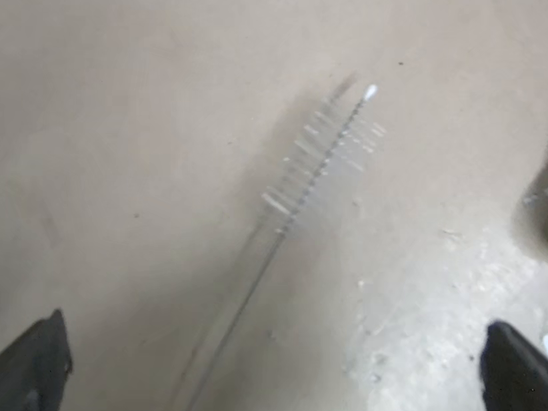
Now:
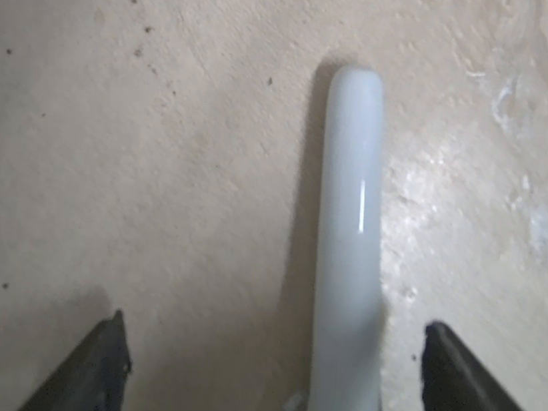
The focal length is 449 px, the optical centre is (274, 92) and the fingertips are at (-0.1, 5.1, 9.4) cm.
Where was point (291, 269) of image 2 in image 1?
out of view
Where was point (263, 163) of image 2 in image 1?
out of view
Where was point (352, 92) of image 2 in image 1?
out of view
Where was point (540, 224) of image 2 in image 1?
out of view
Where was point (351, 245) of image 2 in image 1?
out of view
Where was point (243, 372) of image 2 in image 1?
[524, 160]
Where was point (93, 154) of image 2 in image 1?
[456, 14]
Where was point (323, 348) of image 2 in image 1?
out of view
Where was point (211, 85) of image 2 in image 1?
[524, 0]
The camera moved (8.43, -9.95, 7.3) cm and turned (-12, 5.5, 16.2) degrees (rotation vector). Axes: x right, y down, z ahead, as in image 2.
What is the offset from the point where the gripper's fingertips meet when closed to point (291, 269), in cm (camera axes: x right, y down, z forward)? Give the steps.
In image 1: out of view, so can't triangulate
Depth by eye ≈ 11.0 cm
Right of the camera ≈ 0.4 cm
Down from the camera ≈ 4.1 cm
Offset = (right, down, depth) − fingertips = (0.4, 4.1, 11.0) − (-0.1, 5.1, 9.4) = (0.5, -1.0, 1.6) cm
Between the fingers? no
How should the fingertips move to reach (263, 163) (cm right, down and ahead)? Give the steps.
In image 1: out of view, so can't triangulate
Depth by eye ≈ 11.1 cm
Right of the camera = (x − centre x) × depth / focal length = (263 − 274) × 11.1 / 449 = -0.3 cm
Down from the camera = (y − centre y) × depth / focal length = (163 − 92) × 11.1 / 449 = 1.8 cm
Offset = (right, down, depth) − fingertips = (-0.3, 1.8, 11.1) − (-0.1, 5.1, 9.4) = (-0.2, -3.3, 1.7) cm
Between the fingers? no
